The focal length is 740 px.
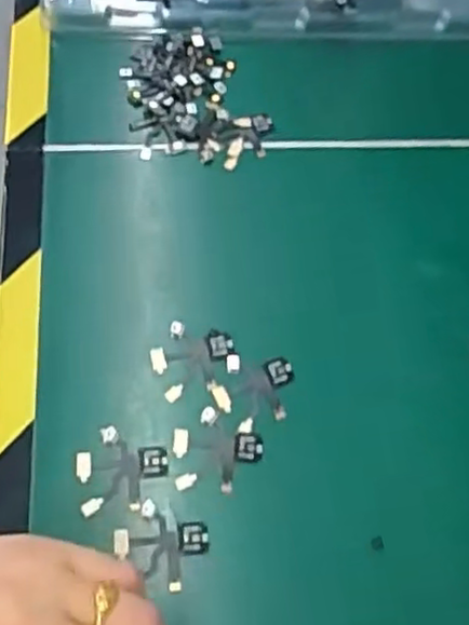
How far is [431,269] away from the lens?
0.351 m

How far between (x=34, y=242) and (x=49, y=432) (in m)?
0.086

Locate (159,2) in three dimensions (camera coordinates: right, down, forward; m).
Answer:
(-0.039, -0.163, 0.369)

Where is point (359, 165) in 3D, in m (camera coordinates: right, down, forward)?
(0.061, -0.073, 0.363)

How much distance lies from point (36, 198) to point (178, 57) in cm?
10.8

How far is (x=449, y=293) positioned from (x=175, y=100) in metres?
0.159

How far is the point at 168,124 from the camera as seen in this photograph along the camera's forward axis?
35.7 centimetres

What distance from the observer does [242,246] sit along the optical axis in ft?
1.122

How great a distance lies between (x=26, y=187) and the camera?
1.099 ft

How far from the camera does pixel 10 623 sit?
0.231 meters

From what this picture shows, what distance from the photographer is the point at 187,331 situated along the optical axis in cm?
32.2

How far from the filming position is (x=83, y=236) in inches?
13.01

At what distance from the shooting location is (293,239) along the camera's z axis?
13.60 inches

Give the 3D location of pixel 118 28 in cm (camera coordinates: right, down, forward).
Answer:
(-6.1, -15.0, 37.0)

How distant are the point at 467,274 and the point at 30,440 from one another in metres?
0.207

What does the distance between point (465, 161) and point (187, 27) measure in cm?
15.7

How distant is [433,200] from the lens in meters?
0.363

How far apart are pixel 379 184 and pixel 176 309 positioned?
0.119 m
